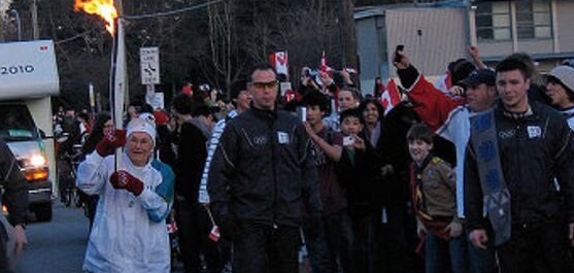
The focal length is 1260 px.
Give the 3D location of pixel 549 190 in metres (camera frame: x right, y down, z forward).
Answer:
(1.62, 0.33, 7.81)

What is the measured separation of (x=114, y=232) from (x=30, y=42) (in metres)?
16.6

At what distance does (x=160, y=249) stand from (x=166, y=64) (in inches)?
2610

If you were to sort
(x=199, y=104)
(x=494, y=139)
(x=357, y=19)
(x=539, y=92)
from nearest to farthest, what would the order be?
(x=494, y=139) → (x=539, y=92) → (x=199, y=104) → (x=357, y=19)

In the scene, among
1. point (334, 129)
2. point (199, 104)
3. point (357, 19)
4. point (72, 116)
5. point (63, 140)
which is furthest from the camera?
point (357, 19)

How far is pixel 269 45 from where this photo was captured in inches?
2880

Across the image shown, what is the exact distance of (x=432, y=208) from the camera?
1027cm

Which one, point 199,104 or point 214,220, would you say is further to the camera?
point 199,104

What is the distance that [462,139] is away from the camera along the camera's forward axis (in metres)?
8.94

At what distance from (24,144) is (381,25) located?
40.6m

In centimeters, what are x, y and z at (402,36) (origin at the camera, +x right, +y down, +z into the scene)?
(557, -482, 6085)

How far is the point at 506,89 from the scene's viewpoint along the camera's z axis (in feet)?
25.7

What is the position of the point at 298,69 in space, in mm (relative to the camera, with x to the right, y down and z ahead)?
(611, -3613, 67933)

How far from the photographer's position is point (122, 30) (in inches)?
367

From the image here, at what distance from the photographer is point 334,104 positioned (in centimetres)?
1585

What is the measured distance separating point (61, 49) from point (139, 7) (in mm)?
5558

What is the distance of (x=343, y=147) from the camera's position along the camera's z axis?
12216 millimetres

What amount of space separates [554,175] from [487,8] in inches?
2302

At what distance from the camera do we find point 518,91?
7814 millimetres

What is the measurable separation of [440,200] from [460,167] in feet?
4.65

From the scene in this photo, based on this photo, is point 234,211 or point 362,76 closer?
point 234,211

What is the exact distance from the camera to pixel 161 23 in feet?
237

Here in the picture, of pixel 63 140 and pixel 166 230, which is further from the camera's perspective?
pixel 63 140
